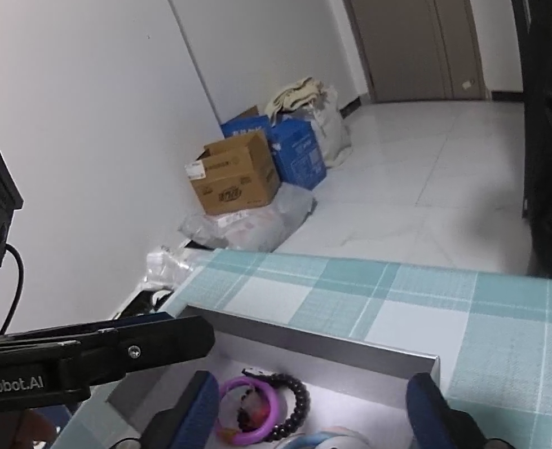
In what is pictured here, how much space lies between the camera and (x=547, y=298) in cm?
19.8

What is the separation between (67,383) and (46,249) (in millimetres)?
1008

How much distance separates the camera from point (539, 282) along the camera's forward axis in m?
0.214

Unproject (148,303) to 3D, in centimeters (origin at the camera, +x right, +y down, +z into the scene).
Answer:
(-42.8, 24.6, 108.2)

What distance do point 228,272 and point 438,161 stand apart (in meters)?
1.276

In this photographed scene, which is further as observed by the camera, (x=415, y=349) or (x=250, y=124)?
(x=250, y=124)

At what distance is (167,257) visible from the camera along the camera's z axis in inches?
43.71

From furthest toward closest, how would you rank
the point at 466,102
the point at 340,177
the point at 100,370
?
the point at 466,102, the point at 340,177, the point at 100,370

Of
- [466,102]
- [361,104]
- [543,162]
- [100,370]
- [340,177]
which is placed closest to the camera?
[100,370]

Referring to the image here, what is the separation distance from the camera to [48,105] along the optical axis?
2.785 ft

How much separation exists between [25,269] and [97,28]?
0.791m

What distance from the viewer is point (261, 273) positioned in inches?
13.97

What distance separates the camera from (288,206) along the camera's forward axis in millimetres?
1213

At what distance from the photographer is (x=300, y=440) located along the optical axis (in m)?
0.172

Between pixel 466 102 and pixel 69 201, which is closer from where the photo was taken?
pixel 69 201

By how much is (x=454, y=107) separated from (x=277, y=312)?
84.95 inches

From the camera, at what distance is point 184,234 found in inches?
50.56

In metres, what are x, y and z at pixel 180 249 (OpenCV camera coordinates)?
(-0.326, 0.078, 1.152)

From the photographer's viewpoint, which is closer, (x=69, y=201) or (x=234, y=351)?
(x=234, y=351)

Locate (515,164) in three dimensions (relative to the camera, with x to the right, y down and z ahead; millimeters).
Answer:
(955, -289, 1163)

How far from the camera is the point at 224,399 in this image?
0.228 metres

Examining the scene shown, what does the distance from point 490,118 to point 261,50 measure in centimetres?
128.6

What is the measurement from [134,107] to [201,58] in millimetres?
386
